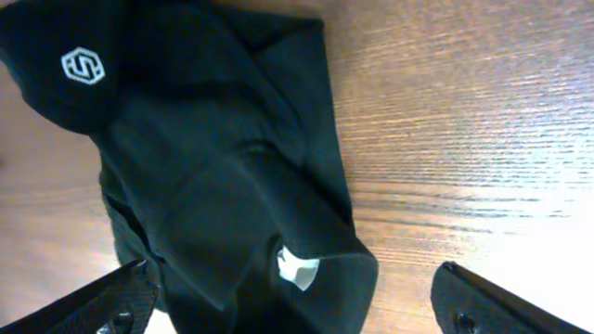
Suppose you stand behind the camera facing the same way. Which shoulder, left or right, is the garment at column 188, row 82 closer to?
Left.

On a centred gripper, which side is a bumper pad against the garment at column 188, row 82 least needed, right or left?
Right.

